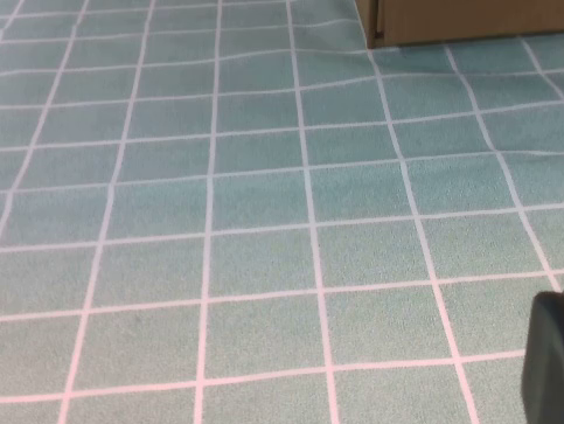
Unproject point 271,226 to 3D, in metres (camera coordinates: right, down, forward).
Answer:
(-0.005, 0.006, 0.320)

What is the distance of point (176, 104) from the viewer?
0.40 meters

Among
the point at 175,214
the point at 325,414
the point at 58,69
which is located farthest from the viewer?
the point at 58,69

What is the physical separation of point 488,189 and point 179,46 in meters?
0.22

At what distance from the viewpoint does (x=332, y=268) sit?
0.30 meters

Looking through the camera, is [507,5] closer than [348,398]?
No

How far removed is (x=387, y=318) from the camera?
0.28 m

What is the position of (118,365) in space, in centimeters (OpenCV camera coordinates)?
(-6.1, 5.7, 27.0)

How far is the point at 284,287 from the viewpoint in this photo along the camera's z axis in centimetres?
29.2

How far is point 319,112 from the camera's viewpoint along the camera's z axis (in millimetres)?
385

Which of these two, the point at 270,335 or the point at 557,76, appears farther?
the point at 557,76

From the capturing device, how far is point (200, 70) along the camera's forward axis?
1.391 feet

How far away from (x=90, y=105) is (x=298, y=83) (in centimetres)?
11.8

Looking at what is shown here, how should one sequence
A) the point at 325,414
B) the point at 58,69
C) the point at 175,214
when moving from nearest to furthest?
1. the point at 325,414
2. the point at 175,214
3. the point at 58,69

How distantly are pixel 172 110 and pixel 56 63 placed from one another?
0.09 metres

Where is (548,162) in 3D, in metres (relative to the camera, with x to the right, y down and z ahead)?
(0.130, -0.024, 0.342)

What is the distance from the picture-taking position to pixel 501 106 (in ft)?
1.24

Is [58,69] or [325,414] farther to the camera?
[58,69]

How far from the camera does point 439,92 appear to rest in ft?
1.29

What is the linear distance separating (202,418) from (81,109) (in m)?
0.21

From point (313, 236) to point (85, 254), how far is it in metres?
0.10

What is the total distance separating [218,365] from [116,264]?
72 mm

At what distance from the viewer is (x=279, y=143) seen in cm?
36.6
